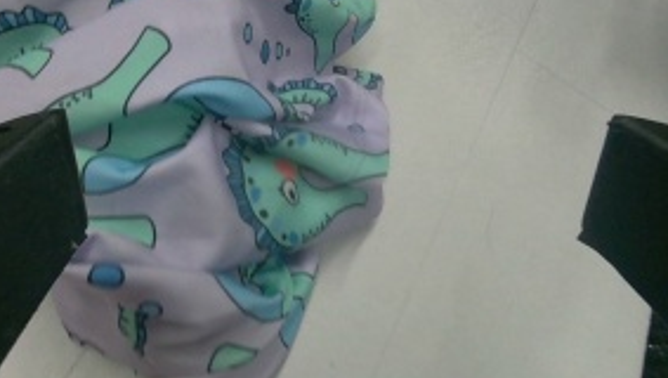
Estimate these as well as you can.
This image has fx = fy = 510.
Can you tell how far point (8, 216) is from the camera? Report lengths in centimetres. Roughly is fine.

7 centimetres

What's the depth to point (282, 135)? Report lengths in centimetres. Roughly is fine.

16 centimetres

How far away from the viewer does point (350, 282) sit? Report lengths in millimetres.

207 millimetres

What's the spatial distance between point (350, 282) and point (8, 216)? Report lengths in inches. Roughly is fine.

6 inches

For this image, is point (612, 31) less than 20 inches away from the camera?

Yes

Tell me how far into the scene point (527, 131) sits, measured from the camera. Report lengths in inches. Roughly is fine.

11 inches

